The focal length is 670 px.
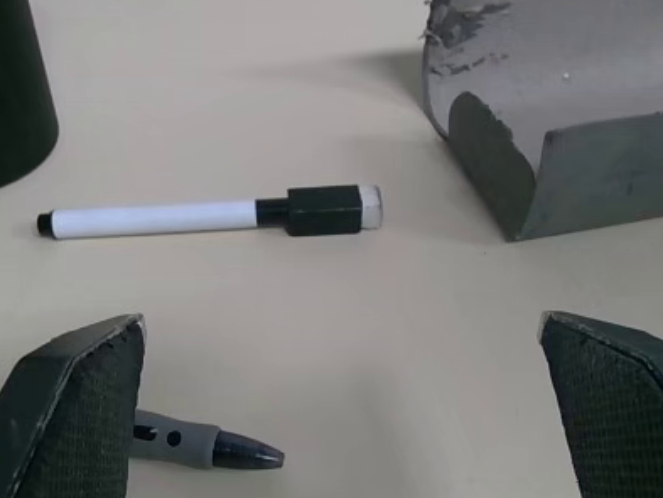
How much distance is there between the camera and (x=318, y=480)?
152mm

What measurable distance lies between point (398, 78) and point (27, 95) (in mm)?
147

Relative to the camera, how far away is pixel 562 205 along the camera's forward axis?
0.213m

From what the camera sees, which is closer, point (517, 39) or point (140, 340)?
point (140, 340)

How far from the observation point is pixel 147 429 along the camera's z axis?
0.155 meters

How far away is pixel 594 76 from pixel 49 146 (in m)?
0.221

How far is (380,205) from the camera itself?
21.7 cm

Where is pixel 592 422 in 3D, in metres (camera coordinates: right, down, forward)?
(0.035, 0.023, 0.089)

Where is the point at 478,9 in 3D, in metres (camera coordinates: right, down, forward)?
(0.056, -0.092, 0.263)

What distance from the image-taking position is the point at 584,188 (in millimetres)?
211

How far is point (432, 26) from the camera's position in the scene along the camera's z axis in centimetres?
26.1

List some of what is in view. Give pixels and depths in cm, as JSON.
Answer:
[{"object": "marker", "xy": [210, 213], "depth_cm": 21.6}]

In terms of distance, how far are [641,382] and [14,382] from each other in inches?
2.75

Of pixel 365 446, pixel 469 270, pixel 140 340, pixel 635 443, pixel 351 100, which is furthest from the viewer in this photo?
pixel 351 100

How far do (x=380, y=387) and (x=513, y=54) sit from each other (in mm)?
168

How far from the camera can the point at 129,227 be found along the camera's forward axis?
0.211 meters

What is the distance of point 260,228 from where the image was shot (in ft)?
0.717

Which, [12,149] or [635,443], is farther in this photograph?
[12,149]
